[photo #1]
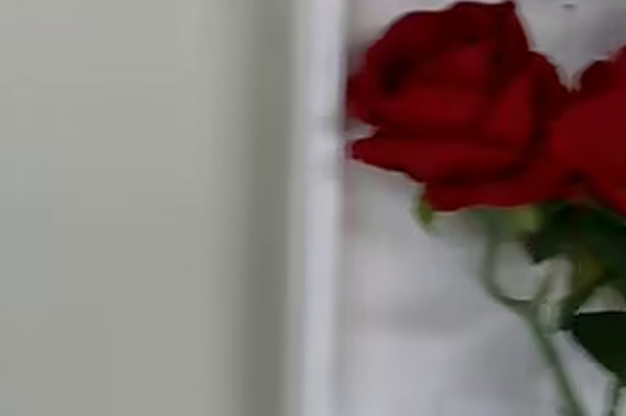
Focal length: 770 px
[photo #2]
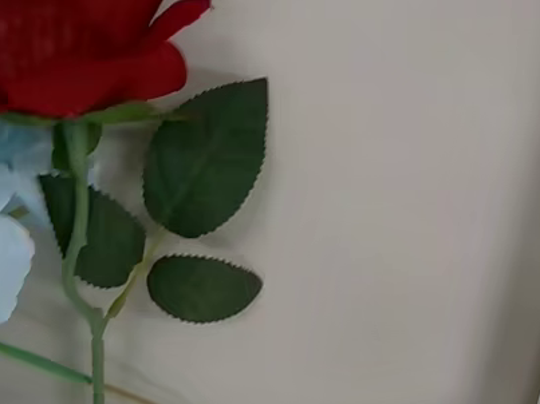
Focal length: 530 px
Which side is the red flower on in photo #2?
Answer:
left
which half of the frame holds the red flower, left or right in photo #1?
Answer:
right
